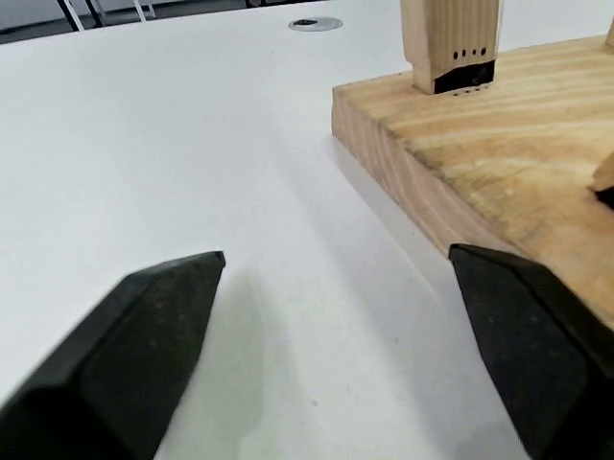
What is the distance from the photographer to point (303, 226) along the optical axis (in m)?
0.130

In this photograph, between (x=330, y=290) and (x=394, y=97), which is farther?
(x=394, y=97)

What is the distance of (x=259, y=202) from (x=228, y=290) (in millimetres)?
50

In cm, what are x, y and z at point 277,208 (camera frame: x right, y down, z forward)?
(-2.0, -1.8, 13.8)

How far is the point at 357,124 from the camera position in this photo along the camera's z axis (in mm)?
154

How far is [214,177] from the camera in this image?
0.507 feet

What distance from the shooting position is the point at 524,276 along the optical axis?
0.064 meters

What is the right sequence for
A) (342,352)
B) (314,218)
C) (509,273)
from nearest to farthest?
(509,273) → (342,352) → (314,218)

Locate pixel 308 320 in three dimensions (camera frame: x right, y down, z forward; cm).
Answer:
(-0.4, 2.6, 10.0)

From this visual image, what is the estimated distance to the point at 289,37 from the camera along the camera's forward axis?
0.315 meters

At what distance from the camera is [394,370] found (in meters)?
0.088

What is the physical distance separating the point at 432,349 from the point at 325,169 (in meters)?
0.106

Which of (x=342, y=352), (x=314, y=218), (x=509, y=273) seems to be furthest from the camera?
(x=314, y=218)

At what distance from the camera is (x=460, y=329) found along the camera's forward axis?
0.317 ft

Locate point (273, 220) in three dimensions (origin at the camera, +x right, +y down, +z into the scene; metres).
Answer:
(-0.021, -0.011, 0.133)

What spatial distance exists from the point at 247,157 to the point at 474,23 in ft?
0.429

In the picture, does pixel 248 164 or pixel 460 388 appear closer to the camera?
pixel 460 388

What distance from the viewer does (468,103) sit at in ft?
0.475

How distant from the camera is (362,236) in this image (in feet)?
0.411

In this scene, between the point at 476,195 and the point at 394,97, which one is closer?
the point at 476,195

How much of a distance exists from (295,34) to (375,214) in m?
0.292

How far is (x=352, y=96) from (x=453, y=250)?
11.2 cm

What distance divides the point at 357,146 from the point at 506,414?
0.436 feet
